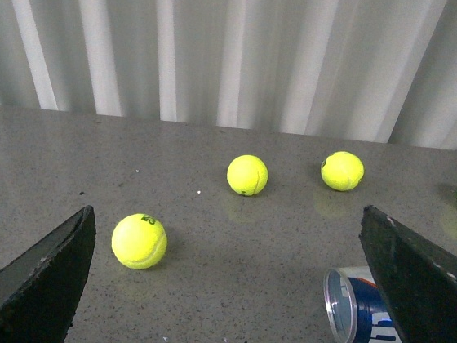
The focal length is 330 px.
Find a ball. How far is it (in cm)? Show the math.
Pixel: (139, 244)
Opposite edges: (139, 213), (139, 269)
Size in pixels = 269 − 213 = 56 px
Physical size ≈ 6.5 cm
Distance from the camera = focal length × physical size ÷ size in pixels = 330 × 6.5 ÷ 56 = 38.3 cm
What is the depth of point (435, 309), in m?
0.073
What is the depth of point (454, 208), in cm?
54.1
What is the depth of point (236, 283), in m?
0.393
